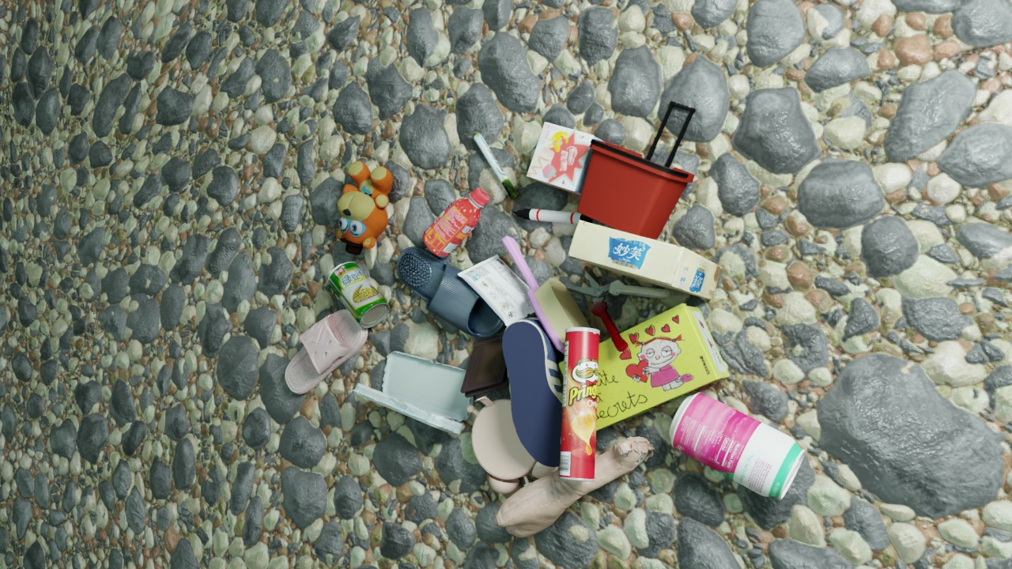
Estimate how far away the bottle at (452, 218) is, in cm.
128.1
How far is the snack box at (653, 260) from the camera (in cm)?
102.0
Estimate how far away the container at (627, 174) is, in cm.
108.3
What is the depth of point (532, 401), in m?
1.11
